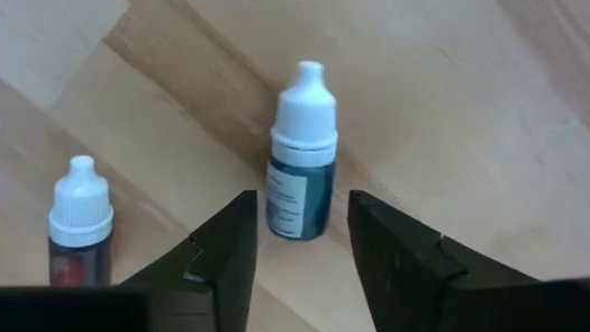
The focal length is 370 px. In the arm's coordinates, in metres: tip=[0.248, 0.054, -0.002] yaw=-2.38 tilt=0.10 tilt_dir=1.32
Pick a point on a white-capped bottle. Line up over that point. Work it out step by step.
White-capped bottle: at (301, 155)
Where the gripper would land: (310, 209)
Gap right in the picture ≈ -0.003 m
Gap up in the picture ≈ 0.022 m
Picture right, in the arm's axes = (cos(yaw), sin(yaw)) = (cos(-2.38), sin(-2.38)) = (-0.724, -0.690)
Picture up, in the arm's axes = (-sin(yaw), cos(yaw)) = (0.690, -0.724)
Move = gap right · picture right + gap up · picture up = -0.003 · (-0.724, -0.690) + 0.022 · (0.690, -0.724) = (0.017, -0.014) m
Target = tip + move = (0.248, 0.054) + (0.017, -0.014) = (0.265, 0.040) m
Distance to move = √(0.017² + (-0.014)²) = 0.022 m
Lined up to begin with (within 0.02 m)? 0.022 ≥ 0.02, so no
